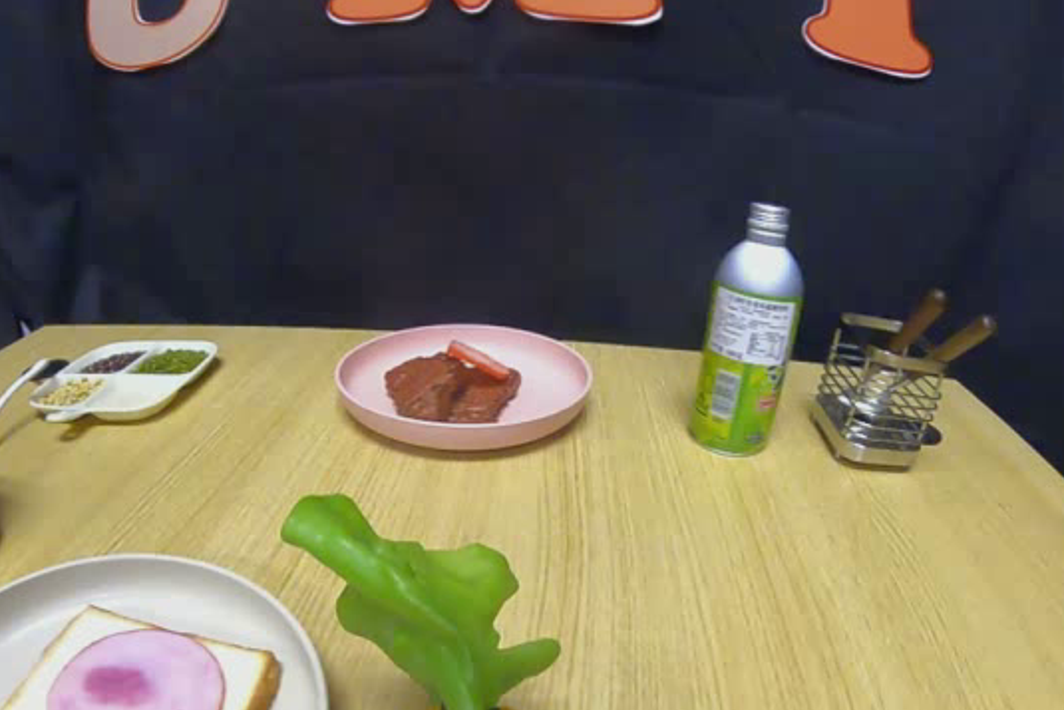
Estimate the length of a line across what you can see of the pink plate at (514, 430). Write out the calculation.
Actual size ≈ 21.4 cm
Opposite edges: (339, 387), (589, 387)
Size in the image = 589 − 339 = 250 px
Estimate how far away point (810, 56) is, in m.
0.510
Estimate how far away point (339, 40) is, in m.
0.614
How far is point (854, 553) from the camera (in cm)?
35.6
